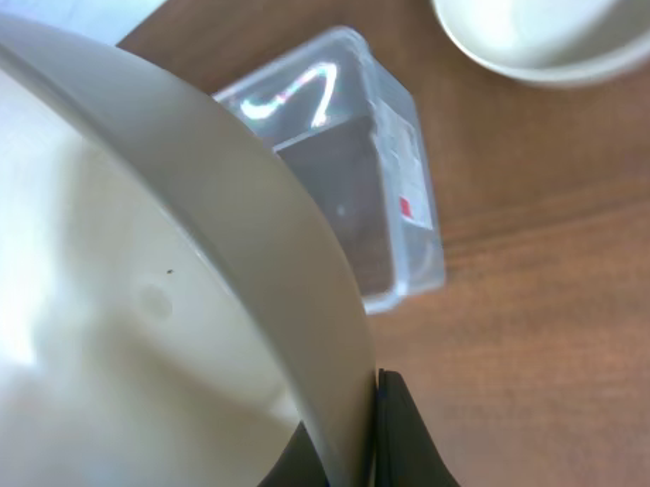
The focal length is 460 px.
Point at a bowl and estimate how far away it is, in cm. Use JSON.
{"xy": [558, 33], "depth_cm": 32.0}
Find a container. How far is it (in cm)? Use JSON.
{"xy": [322, 105], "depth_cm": 38.9}
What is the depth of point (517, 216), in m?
0.328
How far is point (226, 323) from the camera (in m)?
0.138
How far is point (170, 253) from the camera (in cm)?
13.9
